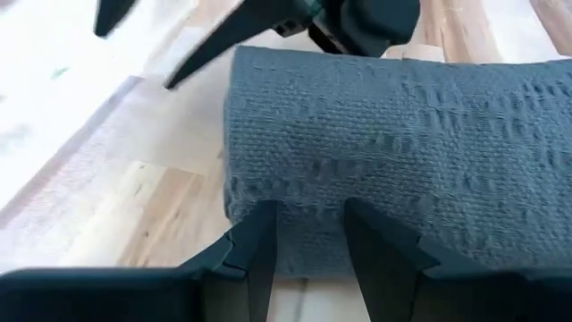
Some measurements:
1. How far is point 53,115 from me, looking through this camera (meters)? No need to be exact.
0.18 m
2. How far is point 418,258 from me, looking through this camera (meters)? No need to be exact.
0.06 m
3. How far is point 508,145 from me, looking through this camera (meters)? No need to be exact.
0.10 m
